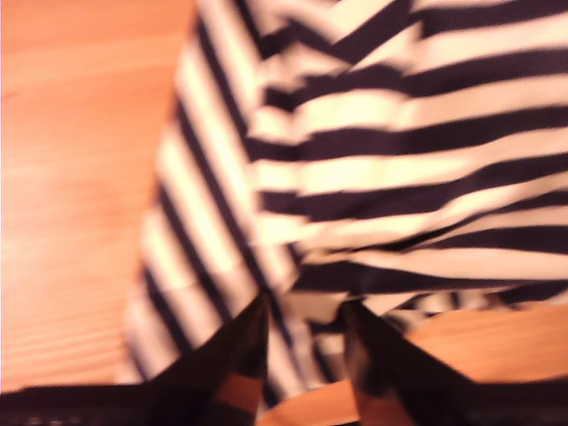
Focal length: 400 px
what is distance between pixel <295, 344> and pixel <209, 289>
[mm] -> 45 mm.
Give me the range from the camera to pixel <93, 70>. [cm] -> 16.8 cm.
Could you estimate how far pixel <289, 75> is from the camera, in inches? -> 6.4 in.
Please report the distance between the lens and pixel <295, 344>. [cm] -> 17.8 cm.
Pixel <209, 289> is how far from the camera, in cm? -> 17.4 cm.
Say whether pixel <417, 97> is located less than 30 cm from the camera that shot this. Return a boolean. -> True
